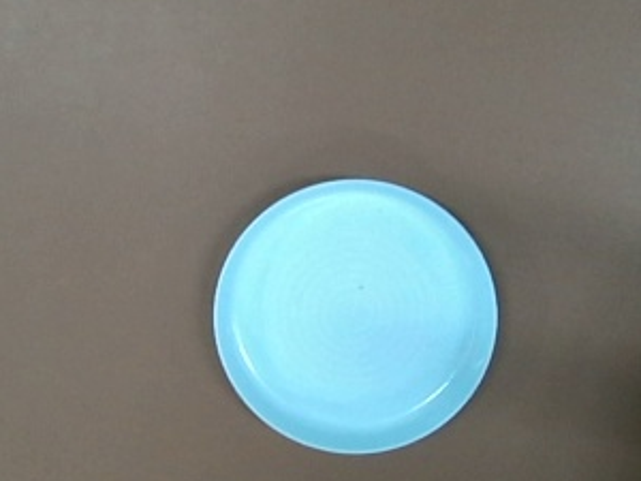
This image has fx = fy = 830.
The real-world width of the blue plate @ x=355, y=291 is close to 18.6 cm.
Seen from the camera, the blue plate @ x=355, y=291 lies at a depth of 55.7 cm.
